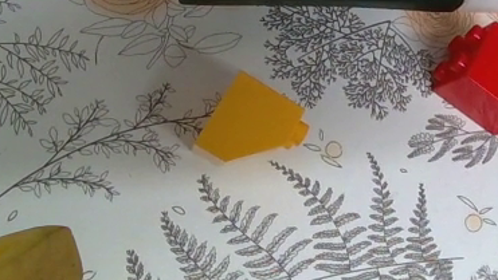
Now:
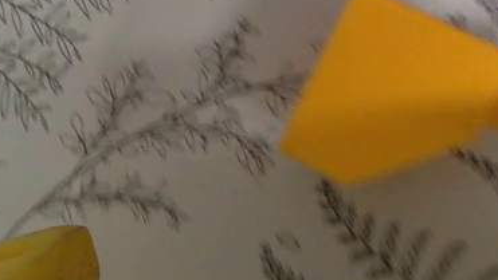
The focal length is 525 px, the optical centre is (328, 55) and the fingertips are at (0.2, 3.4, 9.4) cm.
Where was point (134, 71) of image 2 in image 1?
[96, 106]
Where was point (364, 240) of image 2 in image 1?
[222, 211]
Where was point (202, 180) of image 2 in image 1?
[130, 172]
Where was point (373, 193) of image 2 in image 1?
[229, 183]
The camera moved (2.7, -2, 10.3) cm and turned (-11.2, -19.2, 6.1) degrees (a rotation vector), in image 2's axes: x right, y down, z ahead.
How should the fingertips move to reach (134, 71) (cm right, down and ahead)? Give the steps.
In image 1: (96, 106)
Lens distortion: small
Corrected for the turn = (96, 106) rotated by (11.2, 19.2, -6.1) degrees = (287, 16)
Disparity in x = 287 - 134 = 153 px
Pixels from centre = 287 - 328 = -41 px
Depth = (focal length * move right - pixels from centre * move ahead) / disparity = (525 * 2.7 - (-41) * 10.3) / 153 = (1417.5 - (-422.3)) / 153 = 1839.8 / 153 = 12.0 cm
Right of the camera = (x - centre x) * depth / focal length = (134 - 328) * 12.0 / 525 = -4.4 cm
Down from the camera = (y - centre y) * depth / focal length = (71 - 55) * 12.0 / 525 = 0.4 cm
Offset = (right, down, depth) - fingertips = (-4.4, 0.4, 12.0) - (0.2, 3.4, 9.4) = (-4.6, -3.0, 2.6) cm
Between the fingers? no
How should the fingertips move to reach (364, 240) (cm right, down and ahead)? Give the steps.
In image 1: (222, 211)
Lens distortion: small
Corrected for the turn = (222, 211) rotated by (11.2, 19.2, -6.1) degrees = (412, 103)
Disparity in y = 103 - 240 = -137 px
Pixels from centre = 103 - 55 = 48 px
Depth = (focal length * move down - pixels from centre * move ahead) / disparity = (525 * (-2) - 48 * 10.3) / (-137) = (-1050 - 494.4) / (-137) = -1544.4 / (-137) = 11.3 cm
Right of the camera = (x - centre x) * depth / focal length = (364 - 328) * 11.3 / 525 = 0.8 cm
Down from the camera = (y - centre y) * depth / focal length = (240 - 55) * 11.3 / 525 = 4.0 cm
Offset = (right, down, depth) - fingertips = (0.8, 4.0, 11.3) - (0.2, 3.4, 9.4) = (0.6, 0.6, 1.9) cm
Between the fingers? maybe
